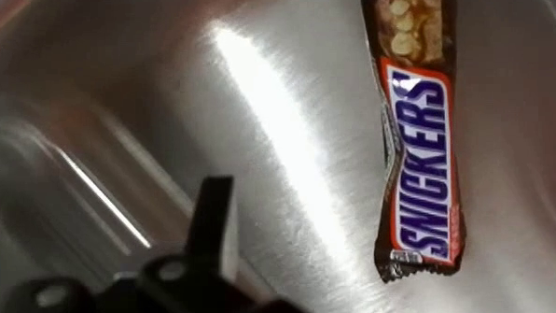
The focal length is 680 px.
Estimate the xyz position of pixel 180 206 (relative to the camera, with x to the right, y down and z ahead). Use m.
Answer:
(-0.040, 0.021, 0.284)

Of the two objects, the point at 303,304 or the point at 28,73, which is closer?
the point at 28,73

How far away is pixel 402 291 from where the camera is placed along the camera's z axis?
30.2cm

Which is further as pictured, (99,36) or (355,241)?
(355,241)

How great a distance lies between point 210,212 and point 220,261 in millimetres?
14

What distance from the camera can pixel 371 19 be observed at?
0.761 feet

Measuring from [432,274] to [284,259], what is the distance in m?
0.064

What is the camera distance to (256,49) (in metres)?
0.262

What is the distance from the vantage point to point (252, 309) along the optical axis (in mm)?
98

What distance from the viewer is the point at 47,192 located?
0.864 ft

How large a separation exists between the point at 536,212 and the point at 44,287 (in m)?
0.219

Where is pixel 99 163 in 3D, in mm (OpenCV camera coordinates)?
(-70, 2, 272)

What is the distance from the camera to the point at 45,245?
26.4 cm

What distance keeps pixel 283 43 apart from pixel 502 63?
8.2 cm

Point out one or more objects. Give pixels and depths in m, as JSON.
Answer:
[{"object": "brown packet", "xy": [423, 148], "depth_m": 0.242}]

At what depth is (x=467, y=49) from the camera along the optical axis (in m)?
0.252

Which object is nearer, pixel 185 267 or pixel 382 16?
pixel 185 267

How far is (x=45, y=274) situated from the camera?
10.37 inches
